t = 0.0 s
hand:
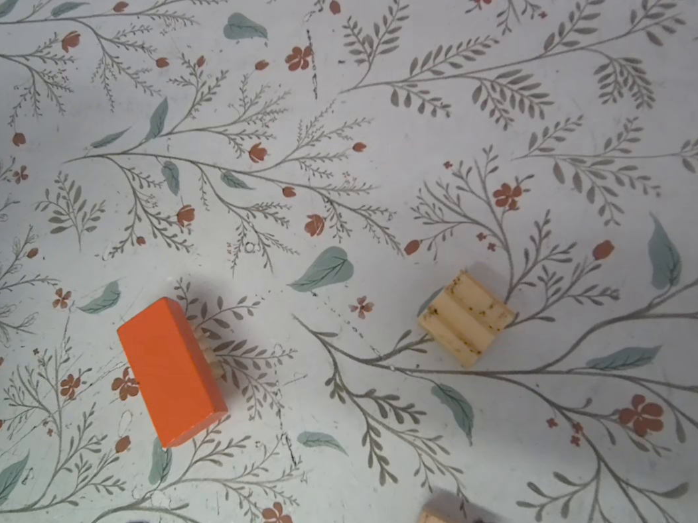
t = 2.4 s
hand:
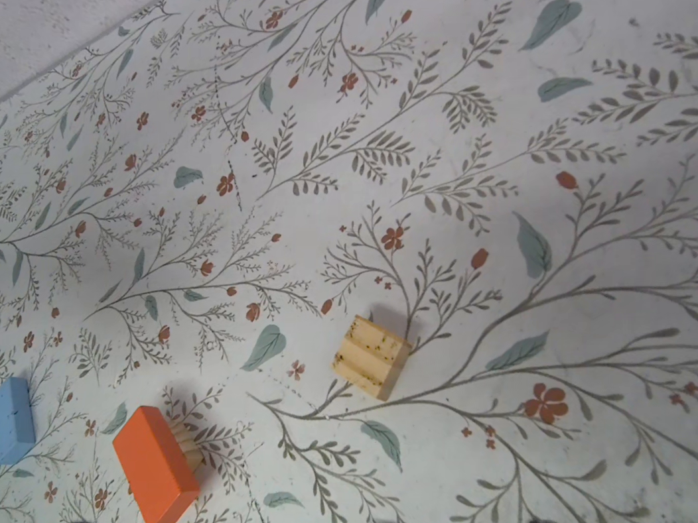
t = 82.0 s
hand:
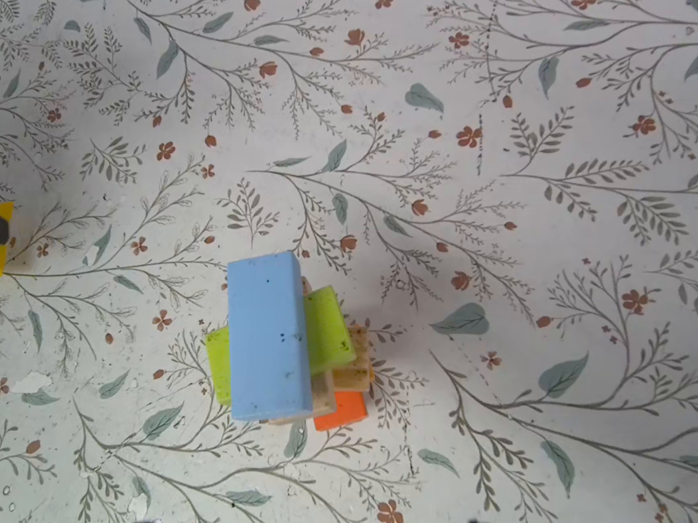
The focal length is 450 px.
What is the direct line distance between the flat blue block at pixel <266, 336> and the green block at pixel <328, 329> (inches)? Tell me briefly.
1.1 inches
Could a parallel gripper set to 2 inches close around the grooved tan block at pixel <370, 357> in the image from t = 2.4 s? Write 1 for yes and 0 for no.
1
